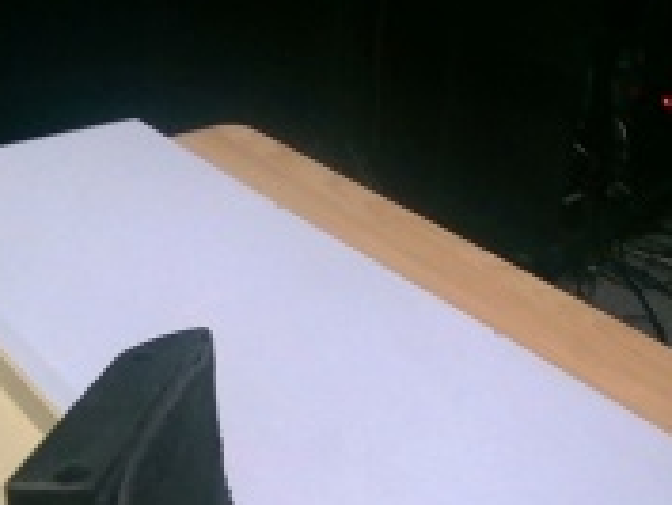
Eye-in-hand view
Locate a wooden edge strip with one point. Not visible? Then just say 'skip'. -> column 480, row 279
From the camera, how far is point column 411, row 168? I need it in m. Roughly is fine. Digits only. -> 1.78
